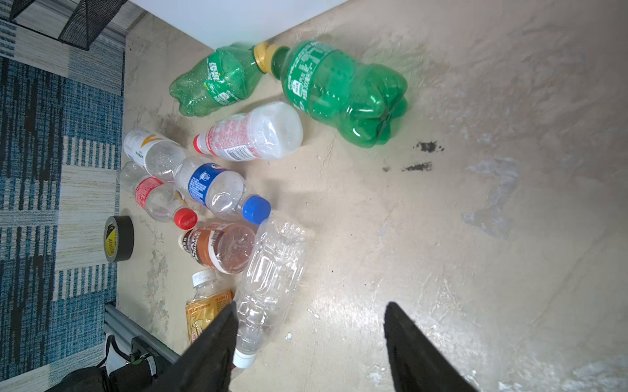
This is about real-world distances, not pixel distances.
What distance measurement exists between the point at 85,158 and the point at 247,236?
63.2cm

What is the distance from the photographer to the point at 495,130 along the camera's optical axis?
16.9 cm

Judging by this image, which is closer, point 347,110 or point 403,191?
point 347,110

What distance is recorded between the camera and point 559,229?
0.487ft

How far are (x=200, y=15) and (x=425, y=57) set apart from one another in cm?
25.0

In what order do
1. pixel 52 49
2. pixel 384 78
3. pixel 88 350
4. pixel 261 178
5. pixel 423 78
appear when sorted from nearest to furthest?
pixel 384 78 → pixel 423 78 → pixel 261 178 → pixel 52 49 → pixel 88 350

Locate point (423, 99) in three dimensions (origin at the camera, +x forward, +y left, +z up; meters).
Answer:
(0.197, -0.100, 0.078)

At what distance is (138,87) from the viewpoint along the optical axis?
55.5cm

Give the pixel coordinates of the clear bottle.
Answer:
[271, 271]

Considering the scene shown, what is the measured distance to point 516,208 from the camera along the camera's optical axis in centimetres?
16.0

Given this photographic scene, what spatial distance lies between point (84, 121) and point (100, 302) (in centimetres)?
46.7

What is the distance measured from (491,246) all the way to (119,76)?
3.041 ft

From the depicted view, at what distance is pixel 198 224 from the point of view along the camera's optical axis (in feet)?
1.248

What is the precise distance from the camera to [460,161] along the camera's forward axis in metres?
0.180

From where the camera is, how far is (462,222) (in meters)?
0.178

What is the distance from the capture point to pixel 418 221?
0.195 metres

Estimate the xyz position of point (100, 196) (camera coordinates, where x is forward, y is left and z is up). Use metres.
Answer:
(0.619, 0.590, -0.008)

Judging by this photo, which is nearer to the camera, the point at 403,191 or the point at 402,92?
the point at 402,92
